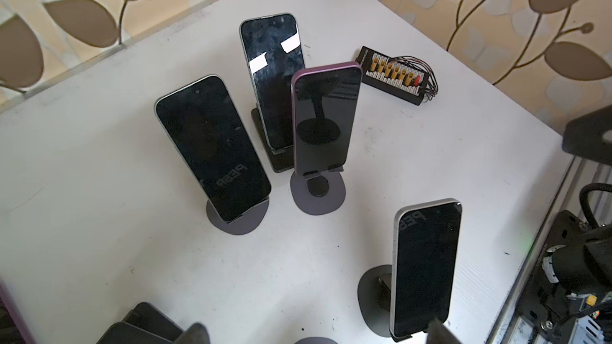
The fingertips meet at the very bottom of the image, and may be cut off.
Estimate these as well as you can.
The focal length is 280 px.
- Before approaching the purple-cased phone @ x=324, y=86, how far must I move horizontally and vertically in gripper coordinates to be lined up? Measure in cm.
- Aligning the claw with the purple-cased phone @ x=324, y=86 in the gripper's own frame takes 0.5 cm to the right and 3.9 cm up.
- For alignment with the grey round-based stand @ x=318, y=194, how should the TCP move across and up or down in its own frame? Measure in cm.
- You'd move 0.1 cm to the left and 12.2 cm down.
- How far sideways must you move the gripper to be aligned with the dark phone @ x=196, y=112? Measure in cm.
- From here, 12.1 cm to the left.
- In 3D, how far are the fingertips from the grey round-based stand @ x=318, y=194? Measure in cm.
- The grey round-based stand @ x=318, y=194 is 32.5 cm away.
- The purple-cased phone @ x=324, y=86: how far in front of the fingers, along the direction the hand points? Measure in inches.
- Estimated 8.7 in.
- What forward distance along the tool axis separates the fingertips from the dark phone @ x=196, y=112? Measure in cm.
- 21.2 cm along the approach axis.
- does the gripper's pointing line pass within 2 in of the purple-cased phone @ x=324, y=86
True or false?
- True
